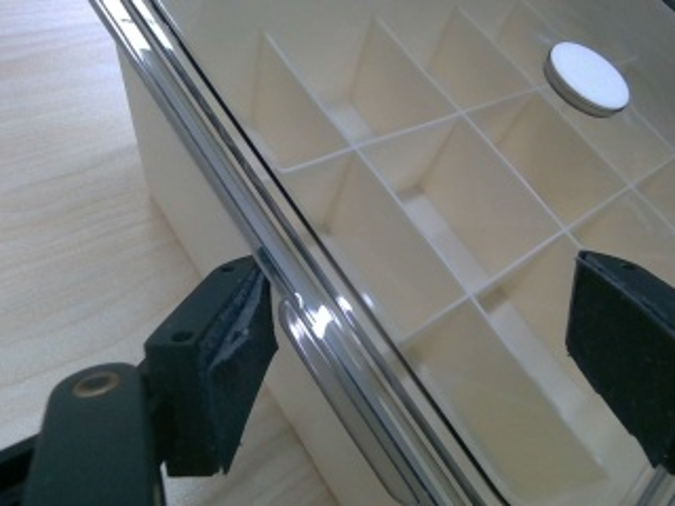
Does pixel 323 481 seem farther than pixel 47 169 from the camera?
No

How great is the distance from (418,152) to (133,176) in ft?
0.372

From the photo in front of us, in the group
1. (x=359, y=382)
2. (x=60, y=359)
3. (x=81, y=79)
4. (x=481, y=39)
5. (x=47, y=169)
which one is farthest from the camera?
(x=481, y=39)

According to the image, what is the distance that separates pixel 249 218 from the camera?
8.4cm

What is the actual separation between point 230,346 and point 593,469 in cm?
10.0

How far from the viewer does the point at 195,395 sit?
0.218 feet

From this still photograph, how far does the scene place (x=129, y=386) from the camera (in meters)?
0.064

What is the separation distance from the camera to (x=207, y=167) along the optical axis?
8.8 cm

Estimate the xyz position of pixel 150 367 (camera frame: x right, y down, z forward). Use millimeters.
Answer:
(-26, 16, 67)

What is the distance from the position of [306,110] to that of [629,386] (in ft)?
0.449

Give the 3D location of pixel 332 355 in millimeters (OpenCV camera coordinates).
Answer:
(-1, 16, 73)

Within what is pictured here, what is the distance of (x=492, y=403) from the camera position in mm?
143

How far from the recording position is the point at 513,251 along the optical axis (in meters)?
0.188

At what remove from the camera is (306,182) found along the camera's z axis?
0.507 ft

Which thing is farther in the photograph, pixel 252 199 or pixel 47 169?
pixel 47 169

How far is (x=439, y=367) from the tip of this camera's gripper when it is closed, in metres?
0.062

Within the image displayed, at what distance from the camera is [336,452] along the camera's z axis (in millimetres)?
106

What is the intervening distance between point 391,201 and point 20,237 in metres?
0.125

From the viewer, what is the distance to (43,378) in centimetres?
14.3

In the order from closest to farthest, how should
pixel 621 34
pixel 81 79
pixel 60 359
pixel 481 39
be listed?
pixel 60 359
pixel 81 79
pixel 481 39
pixel 621 34

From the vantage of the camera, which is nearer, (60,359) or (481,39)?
(60,359)

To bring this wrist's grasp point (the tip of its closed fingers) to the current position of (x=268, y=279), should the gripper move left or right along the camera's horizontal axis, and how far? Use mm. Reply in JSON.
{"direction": "left", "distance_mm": 31}

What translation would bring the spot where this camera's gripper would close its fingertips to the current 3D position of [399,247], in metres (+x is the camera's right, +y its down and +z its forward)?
(0.003, -0.009, 0.045)

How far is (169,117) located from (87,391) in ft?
0.179

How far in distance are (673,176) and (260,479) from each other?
24.2 cm

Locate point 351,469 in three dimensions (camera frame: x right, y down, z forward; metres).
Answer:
(0.003, 0.048, 0.102)

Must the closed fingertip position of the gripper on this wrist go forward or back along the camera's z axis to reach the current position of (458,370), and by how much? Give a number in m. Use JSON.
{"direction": "forward", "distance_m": 0.041}
